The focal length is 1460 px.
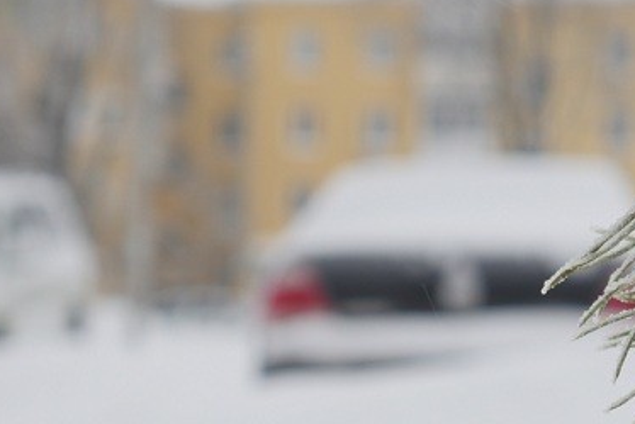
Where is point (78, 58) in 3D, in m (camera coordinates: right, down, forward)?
(-6.00, -3.89, 37.76)

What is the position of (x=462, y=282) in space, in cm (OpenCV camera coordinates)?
(55, 27, 556)

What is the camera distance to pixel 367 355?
5954 millimetres

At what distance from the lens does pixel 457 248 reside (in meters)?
5.48

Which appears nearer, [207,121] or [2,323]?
[2,323]

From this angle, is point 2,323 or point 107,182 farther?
point 107,182

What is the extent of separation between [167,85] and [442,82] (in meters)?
10.2

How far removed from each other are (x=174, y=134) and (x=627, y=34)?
21.0 metres

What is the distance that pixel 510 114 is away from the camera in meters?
38.2

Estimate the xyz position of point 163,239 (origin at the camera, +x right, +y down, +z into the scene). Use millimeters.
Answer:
(-4353, 800, 42258)

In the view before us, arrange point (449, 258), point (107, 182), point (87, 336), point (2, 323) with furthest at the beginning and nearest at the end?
point (107, 182) → point (87, 336) → point (2, 323) → point (449, 258)

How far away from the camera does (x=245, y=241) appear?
52407 millimetres

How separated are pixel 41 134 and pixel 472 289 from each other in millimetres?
32748

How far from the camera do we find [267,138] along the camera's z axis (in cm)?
5454

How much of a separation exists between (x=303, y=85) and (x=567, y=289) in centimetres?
4952

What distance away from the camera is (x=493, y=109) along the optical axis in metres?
39.0

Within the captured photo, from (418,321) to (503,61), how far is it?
32620 millimetres

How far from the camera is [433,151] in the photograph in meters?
52.7

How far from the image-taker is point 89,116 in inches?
1675

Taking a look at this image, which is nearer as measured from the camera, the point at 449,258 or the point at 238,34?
the point at 449,258

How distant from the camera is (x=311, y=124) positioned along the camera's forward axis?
5463cm

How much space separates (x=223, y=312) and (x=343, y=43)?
19356mm

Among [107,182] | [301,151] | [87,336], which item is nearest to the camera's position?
[87,336]
